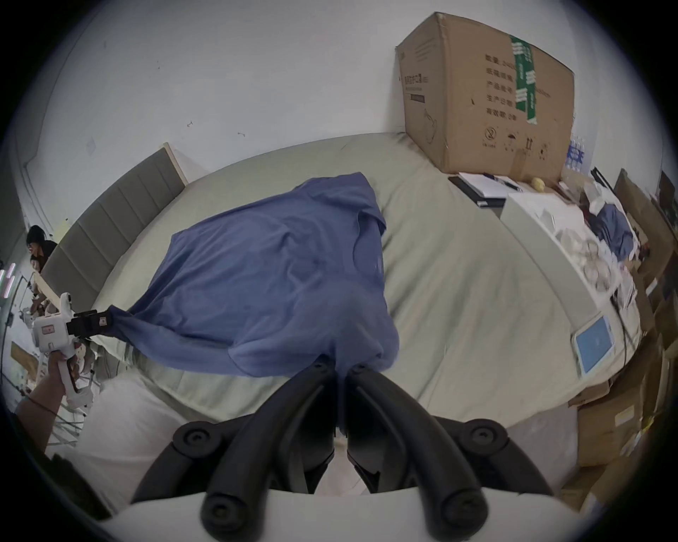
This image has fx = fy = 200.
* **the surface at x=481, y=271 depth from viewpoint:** 0.260 meters
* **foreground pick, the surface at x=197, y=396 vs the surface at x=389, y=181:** The surface at x=197, y=396
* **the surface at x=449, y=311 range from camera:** 0.233 meters
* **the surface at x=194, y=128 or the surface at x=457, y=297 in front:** The surface at x=457, y=297
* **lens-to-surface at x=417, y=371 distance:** 0.196 meters
